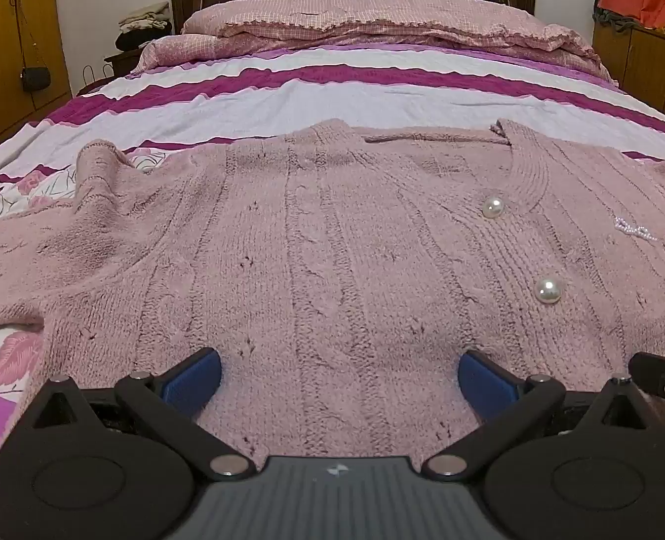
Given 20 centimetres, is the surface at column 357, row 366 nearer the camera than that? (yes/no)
Yes
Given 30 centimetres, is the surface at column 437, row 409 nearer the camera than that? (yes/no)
Yes
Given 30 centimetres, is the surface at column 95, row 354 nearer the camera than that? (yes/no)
Yes
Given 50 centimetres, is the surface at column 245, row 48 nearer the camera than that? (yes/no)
No
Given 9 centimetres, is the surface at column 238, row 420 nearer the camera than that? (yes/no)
No
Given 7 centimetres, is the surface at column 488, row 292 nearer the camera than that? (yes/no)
No
